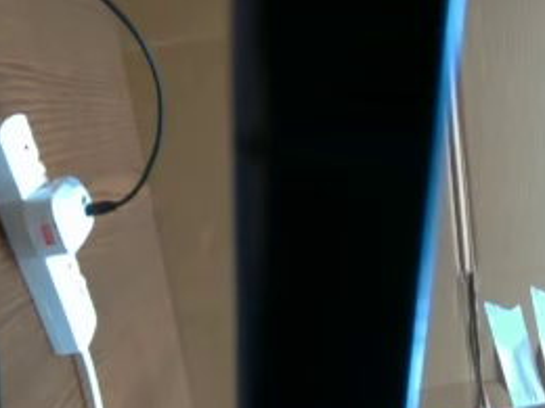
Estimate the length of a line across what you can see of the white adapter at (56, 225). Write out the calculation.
Actual span ≈ 6.3 cm
Edges: (10, 245), (86, 214)
Span in pixels = √((86 - 10)² + (245 - 214)²) = 82 px
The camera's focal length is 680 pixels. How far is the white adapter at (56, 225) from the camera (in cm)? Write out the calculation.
Distance from the camera = focal length × actual span / span in pixels = 680 × 6.3 / 82 = 52.2 cm
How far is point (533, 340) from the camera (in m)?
1.027
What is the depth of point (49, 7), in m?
0.687
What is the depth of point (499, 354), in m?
1.035
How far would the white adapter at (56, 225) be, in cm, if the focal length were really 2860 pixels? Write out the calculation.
Distance from the camera = focal length × actual span / span in pixels = 2860 × 6.3 / 82 = 219.7 cm
